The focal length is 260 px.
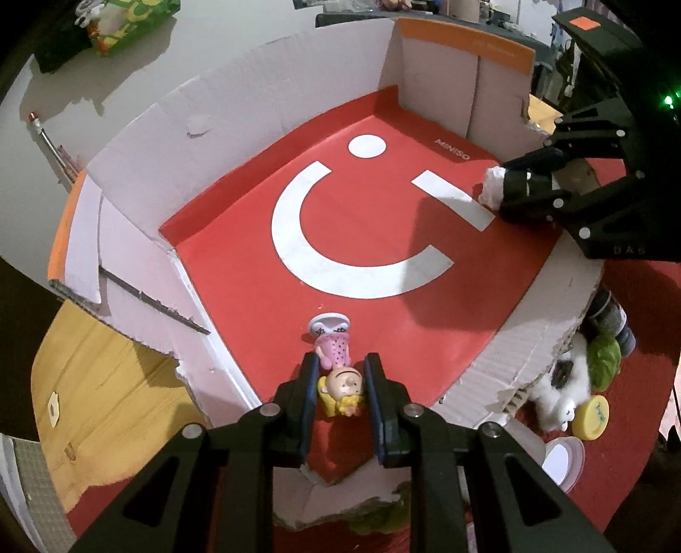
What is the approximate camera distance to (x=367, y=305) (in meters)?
0.14

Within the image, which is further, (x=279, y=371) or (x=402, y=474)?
(x=279, y=371)

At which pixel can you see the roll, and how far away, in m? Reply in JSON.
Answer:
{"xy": [493, 189], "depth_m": 0.144}

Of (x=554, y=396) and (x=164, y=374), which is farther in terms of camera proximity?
(x=164, y=374)

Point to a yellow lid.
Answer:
(591, 421)

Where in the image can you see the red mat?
[629, 382]

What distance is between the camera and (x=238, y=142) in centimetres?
15.9

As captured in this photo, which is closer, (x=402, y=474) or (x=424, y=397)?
(x=402, y=474)

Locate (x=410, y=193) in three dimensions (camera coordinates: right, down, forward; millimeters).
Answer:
(50, -73, 174)

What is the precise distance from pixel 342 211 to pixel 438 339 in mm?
105

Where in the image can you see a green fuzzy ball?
[604, 361]

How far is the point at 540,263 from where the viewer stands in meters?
0.13

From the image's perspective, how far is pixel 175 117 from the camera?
11.3cm

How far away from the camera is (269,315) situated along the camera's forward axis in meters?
0.15

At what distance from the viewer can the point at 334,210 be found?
0.576ft

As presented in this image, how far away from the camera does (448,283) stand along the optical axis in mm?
142

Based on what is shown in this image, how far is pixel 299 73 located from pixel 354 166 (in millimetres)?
91

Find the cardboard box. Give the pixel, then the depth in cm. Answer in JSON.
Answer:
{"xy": [238, 127], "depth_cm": 15.0}

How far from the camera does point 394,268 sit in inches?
5.94

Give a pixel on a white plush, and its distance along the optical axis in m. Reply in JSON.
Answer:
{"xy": [556, 394], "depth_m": 0.098}

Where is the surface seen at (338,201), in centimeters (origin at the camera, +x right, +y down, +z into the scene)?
(-0.2, -6.7, 17.8)

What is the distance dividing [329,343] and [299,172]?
14.7 centimetres

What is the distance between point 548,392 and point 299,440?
128 mm
